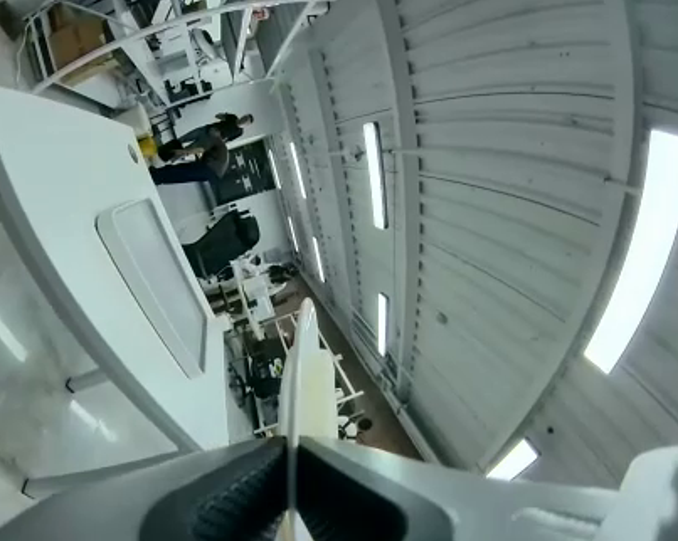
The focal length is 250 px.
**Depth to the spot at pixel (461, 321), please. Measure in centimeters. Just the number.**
221

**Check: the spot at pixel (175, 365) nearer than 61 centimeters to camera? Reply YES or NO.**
YES.

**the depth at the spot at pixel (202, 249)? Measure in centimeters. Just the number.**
153

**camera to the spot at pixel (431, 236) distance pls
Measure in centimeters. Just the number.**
232

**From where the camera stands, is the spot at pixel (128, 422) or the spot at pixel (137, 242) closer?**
spot at pixel (137, 242)

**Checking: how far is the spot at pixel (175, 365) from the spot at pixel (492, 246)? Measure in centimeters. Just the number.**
200

